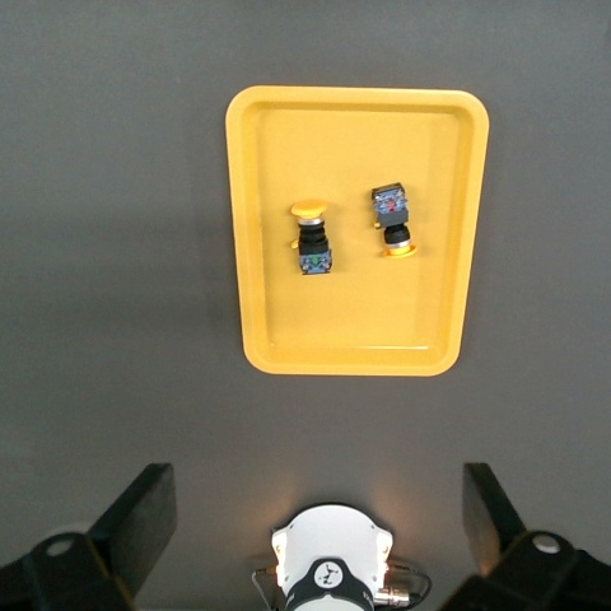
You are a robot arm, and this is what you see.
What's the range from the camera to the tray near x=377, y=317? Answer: That's 618 millimetres.
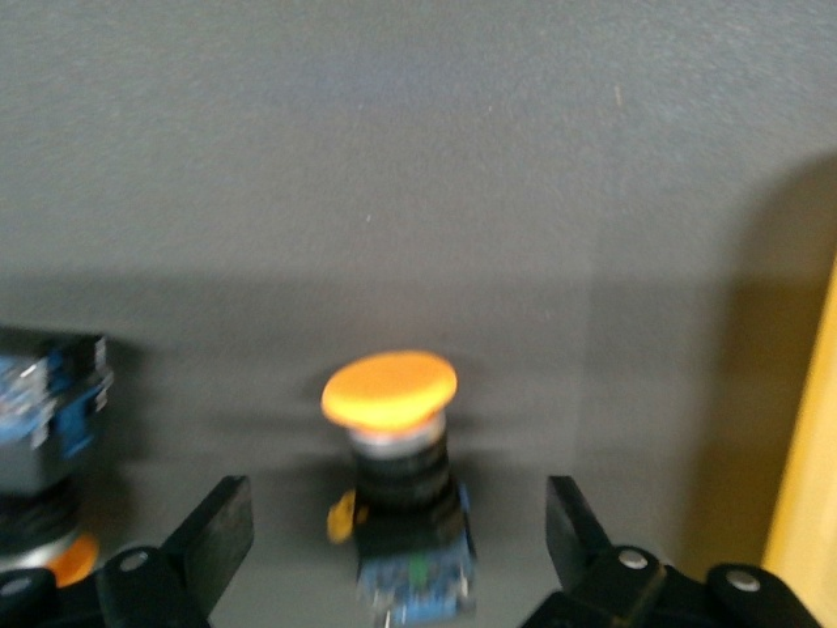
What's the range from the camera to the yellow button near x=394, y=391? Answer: That's 146 millimetres.
